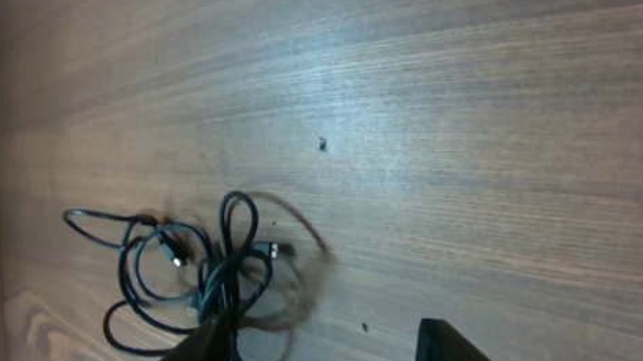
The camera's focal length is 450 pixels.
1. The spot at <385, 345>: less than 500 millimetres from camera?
yep
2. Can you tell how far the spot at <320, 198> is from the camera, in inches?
roughly 14.0 inches
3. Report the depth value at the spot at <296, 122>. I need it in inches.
roughly 14.4 inches
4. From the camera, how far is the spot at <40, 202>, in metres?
roughly 0.706 metres
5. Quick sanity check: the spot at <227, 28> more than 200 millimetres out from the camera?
yep
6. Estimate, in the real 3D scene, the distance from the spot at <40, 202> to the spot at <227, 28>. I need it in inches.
roughly 19.5 inches
